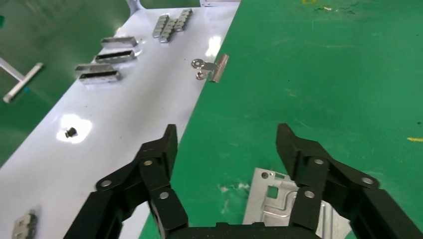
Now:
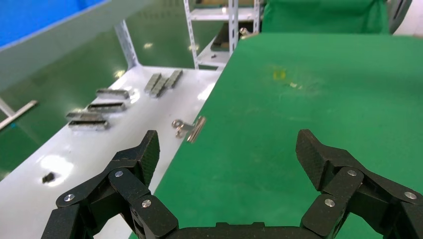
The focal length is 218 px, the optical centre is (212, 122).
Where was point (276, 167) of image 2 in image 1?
[315, 100]
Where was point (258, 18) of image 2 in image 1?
out of view
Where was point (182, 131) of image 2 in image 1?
[203, 72]
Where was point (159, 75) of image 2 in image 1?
[166, 17]
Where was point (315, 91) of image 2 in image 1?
[355, 13]
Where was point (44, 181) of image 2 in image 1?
[67, 136]
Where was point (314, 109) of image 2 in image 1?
[355, 34]
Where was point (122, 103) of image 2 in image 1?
[131, 51]
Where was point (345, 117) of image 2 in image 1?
[395, 40]
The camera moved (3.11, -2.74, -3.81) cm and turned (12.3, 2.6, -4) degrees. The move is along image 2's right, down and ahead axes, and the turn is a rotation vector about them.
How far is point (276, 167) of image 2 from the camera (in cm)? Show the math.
Match in image 1: (315, 100)
Lens distortion: small
Corrected for the turn = (315, 100) rotated by (-12.3, -2.6, 4) degrees = (303, 154)
Shift in x = 303 - 276 = 27 px
Pixels from centre = 303 - 212 = 91 px
Depth = (focal length × move right - pixels from centre × move ahead) / shift = (218 × 3.11 - 91 × (-3.81)) / 27 = (677.98 - (-346.71)) / 27 = 1024.69 / 27 = 38.0 cm
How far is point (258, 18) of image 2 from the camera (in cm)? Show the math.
Match in image 1: out of view, so can't triangulate
Estimated depth ≈ 126.1 cm
